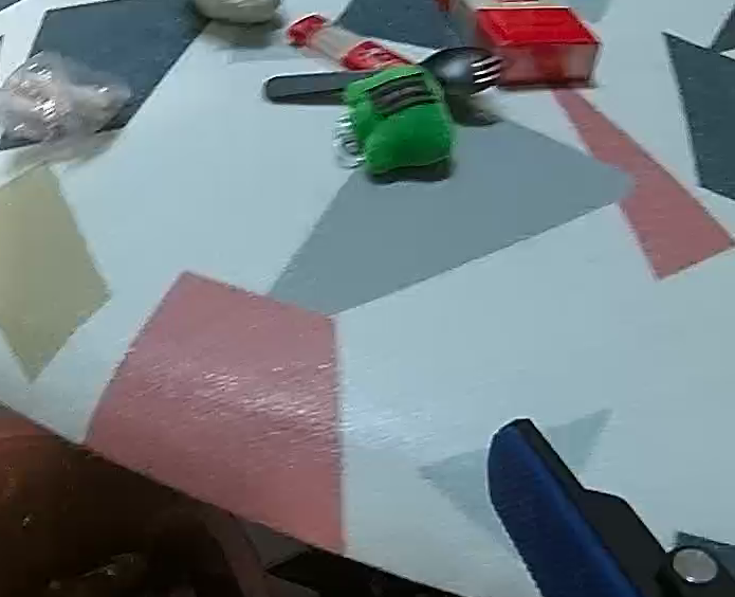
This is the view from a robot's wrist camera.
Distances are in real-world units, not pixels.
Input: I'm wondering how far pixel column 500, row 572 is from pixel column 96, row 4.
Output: 13.5 inches.
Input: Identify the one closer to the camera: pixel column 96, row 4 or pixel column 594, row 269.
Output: Pixel column 594, row 269.
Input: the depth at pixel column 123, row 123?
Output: 10.2 inches.
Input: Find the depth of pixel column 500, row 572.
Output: 6.7 inches.
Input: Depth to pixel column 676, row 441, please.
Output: 7.6 inches.
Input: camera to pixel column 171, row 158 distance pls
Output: 9.8 inches.
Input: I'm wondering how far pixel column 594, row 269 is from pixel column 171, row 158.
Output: 6.7 inches.
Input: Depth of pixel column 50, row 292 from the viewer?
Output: 8.1 inches.
